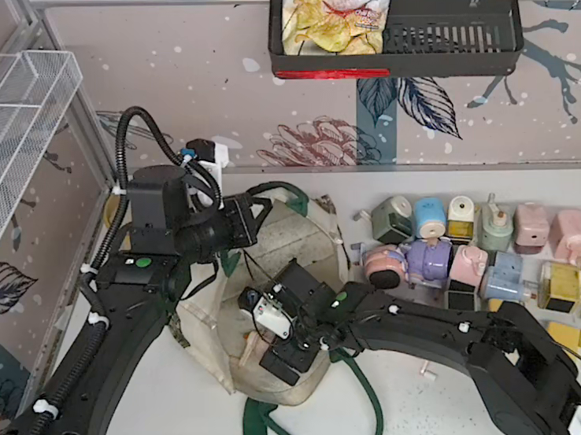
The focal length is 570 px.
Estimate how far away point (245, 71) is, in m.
1.10
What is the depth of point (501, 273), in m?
1.00
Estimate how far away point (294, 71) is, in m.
0.93
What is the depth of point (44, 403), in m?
0.44
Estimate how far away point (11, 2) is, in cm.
93.9
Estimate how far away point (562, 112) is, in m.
1.19
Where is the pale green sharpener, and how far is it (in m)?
(496, 234), 1.046 m
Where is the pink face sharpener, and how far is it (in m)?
(383, 264), 0.996 m
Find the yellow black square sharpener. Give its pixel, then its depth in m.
(559, 285), 0.992 m
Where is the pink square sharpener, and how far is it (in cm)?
(572, 230), 103.2 cm
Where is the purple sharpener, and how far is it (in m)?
(434, 261), 1.012 m
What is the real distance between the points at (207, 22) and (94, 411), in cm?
76.2
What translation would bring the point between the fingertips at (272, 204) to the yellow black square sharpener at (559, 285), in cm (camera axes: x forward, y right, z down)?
17.3, 47.2, 13.7
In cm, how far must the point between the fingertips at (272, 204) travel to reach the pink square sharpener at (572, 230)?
55.6
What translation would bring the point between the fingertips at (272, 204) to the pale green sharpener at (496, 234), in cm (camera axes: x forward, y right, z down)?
22.8, 37.7, 5.1
